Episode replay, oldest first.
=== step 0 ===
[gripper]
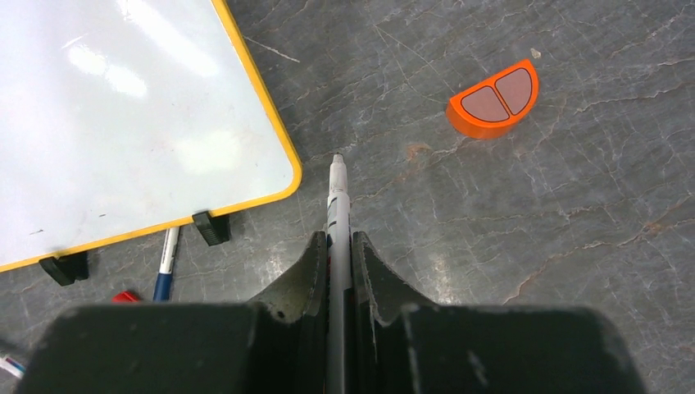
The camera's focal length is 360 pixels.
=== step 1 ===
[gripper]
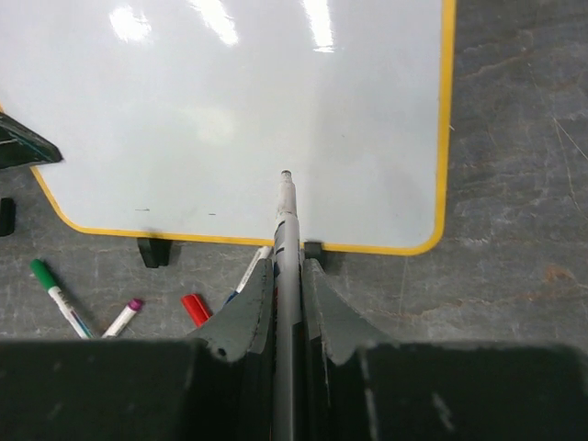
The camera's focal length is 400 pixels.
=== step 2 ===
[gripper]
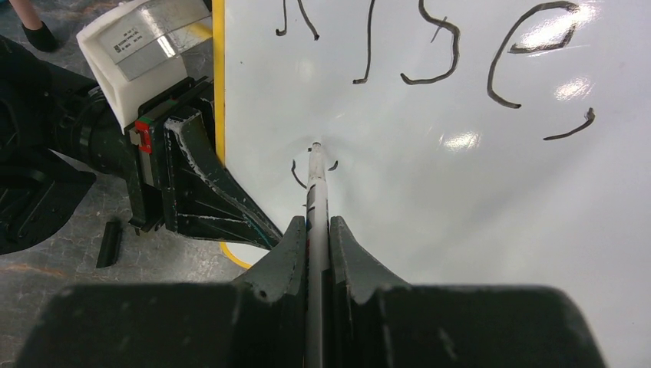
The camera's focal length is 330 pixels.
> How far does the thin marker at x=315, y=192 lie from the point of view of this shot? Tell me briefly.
About 15.1 cm.
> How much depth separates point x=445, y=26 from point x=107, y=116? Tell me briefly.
About 6.8 cm.
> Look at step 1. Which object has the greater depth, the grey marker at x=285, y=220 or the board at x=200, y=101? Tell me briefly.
The farther one is the board.
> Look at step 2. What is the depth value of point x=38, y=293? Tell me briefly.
Somewhere near 30.3 cm.
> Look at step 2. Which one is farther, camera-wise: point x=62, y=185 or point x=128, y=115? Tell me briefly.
Point x=62, y=185.
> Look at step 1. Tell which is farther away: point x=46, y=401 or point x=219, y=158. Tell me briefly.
Point x=219, y=158 lies farther out.
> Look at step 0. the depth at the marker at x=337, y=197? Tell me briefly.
The marker at x=337, y=197 sits about 15.4 cm away.
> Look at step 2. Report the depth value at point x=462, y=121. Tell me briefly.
Maybe 16.0 cm.
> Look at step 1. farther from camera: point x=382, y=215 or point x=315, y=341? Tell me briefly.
I think point x=382, y=215.
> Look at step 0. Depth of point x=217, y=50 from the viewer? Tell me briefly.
It's roughly 21.6 cm from the lens.
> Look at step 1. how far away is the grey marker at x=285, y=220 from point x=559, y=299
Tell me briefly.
The distance is about 24.1 cm.
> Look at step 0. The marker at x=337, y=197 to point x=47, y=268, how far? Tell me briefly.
I'd say 30.0 cm.
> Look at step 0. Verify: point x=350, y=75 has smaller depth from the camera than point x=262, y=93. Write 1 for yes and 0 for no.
0
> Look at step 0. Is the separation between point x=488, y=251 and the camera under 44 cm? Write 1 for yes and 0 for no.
1
